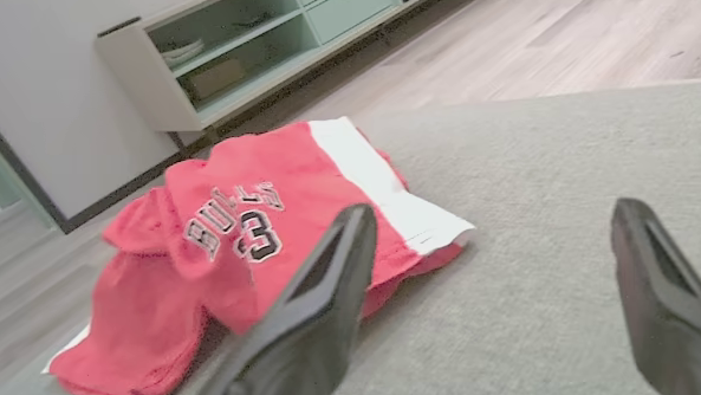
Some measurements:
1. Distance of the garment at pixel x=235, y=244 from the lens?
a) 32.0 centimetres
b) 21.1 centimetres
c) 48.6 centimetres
a
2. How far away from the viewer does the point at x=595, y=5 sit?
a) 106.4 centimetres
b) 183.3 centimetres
b
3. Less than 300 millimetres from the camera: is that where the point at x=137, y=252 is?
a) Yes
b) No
b
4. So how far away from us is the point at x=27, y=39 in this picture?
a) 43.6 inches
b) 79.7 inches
b
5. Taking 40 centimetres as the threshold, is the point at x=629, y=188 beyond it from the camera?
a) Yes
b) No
b
